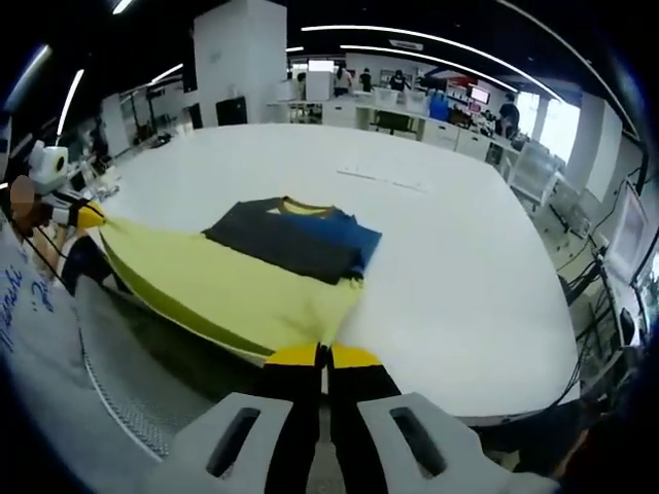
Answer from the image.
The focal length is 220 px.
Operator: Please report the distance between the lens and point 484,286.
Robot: 33.4 centimetres
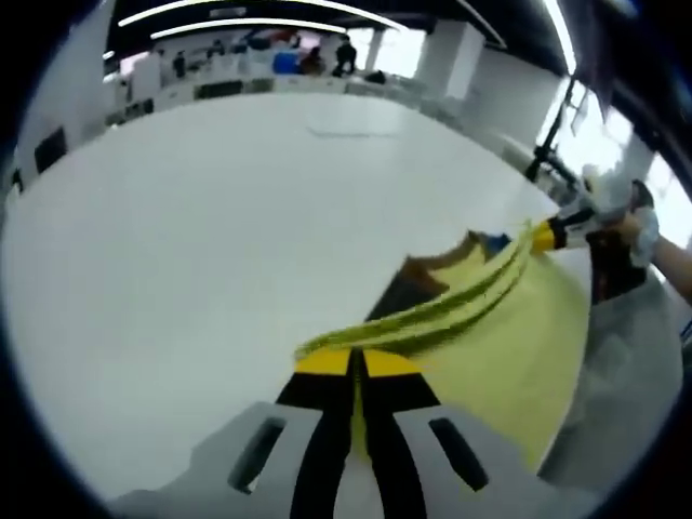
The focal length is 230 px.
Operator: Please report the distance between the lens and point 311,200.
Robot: 24.7 centimetres
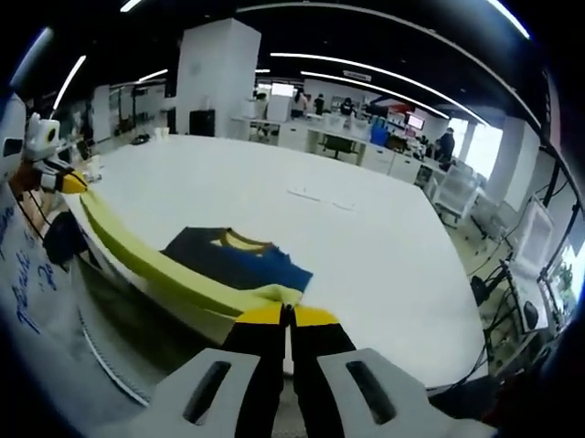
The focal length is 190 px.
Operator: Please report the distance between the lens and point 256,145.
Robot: 123.2 centimetres
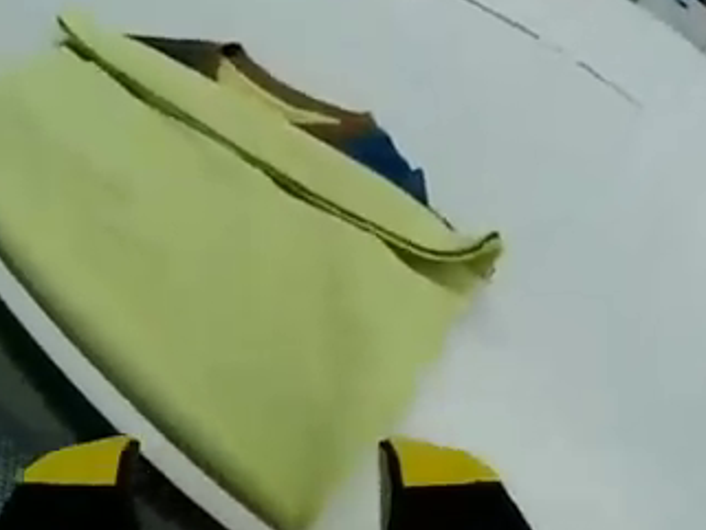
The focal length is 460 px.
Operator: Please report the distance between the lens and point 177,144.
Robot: 26.4 centimetres
